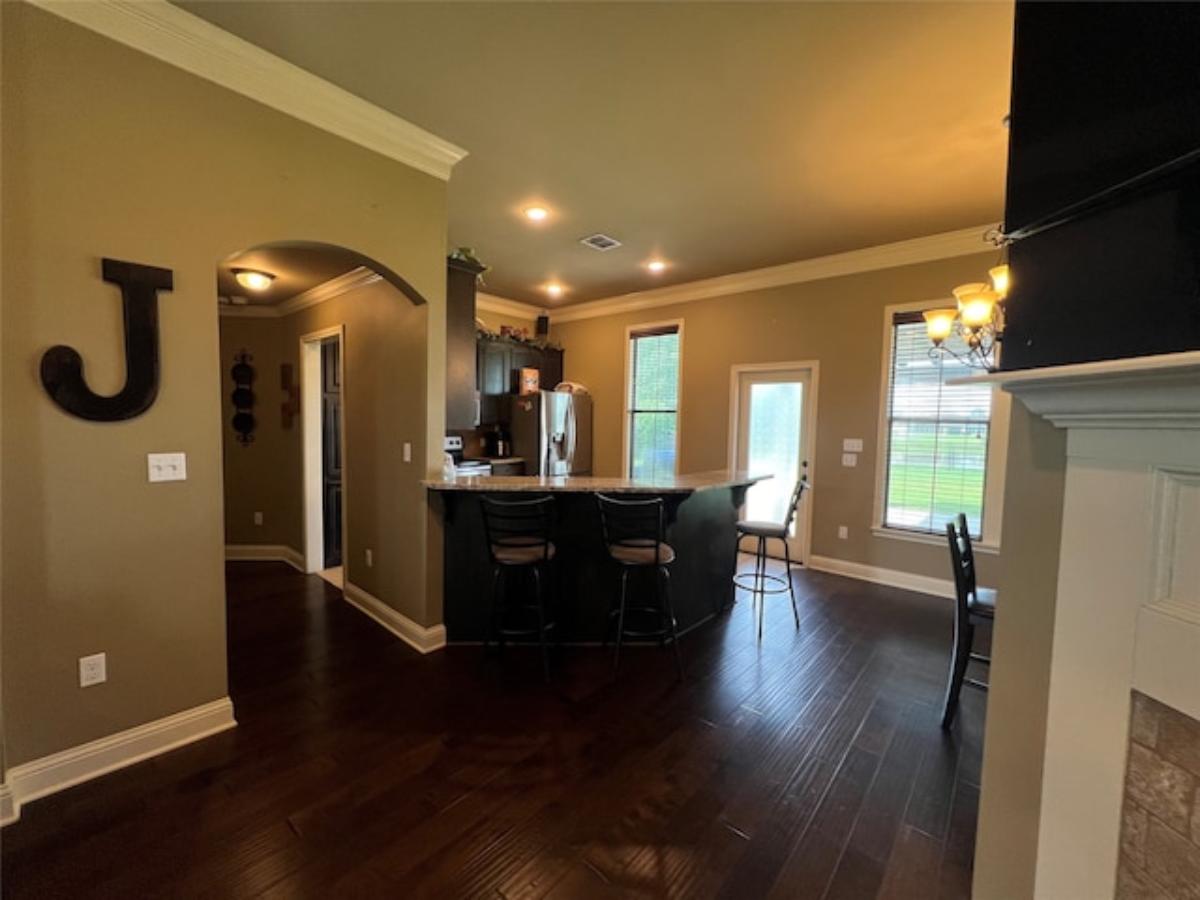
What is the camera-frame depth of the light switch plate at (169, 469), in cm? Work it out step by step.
Opposite edges: (147, 467), (186, 467)
Real size across the line of sight ≈ 16.6 cm
Size in the image = 186 − 147 = 39 px
Focal length ≈ 480 px
Distance = focal length × real size / size in the image = 480 × 16.6 / 39 = 204.3 cm
